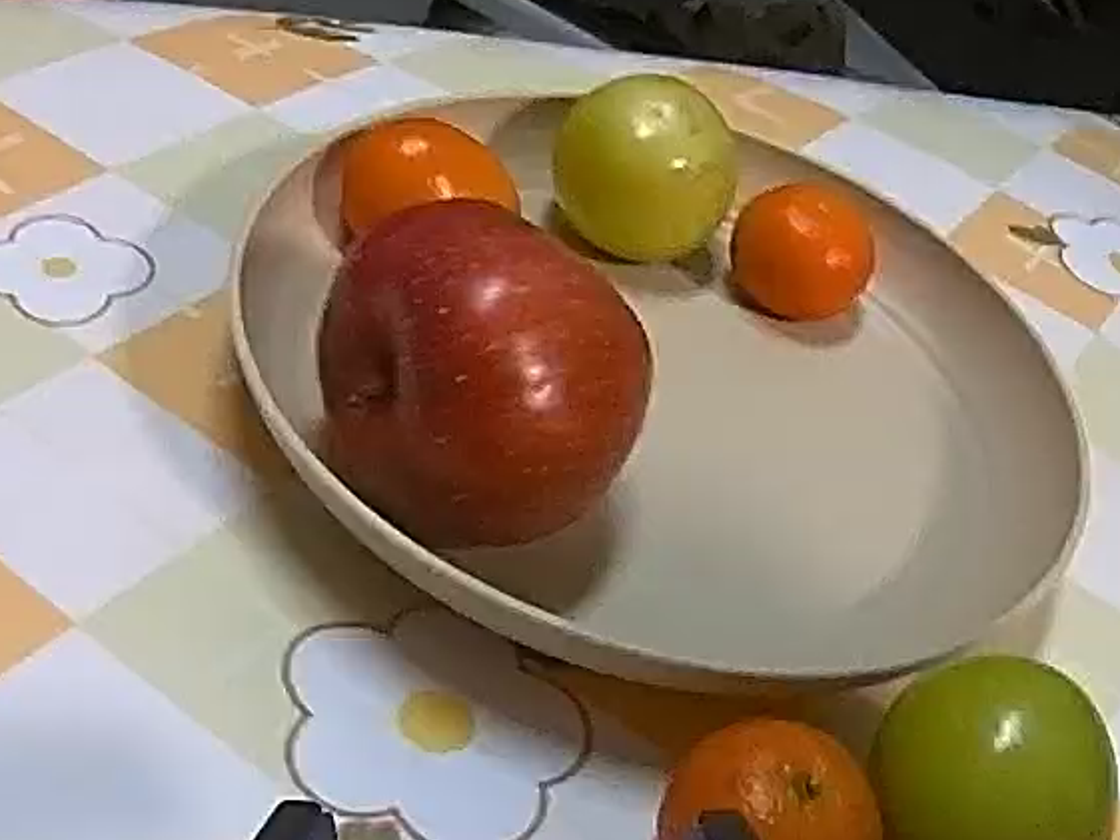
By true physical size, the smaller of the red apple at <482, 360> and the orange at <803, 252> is the orange.
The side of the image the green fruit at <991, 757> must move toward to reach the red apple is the left.
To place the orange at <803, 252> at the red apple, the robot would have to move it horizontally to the left in the image.
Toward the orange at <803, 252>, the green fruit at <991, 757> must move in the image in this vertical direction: up.
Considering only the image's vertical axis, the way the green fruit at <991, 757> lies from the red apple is down.
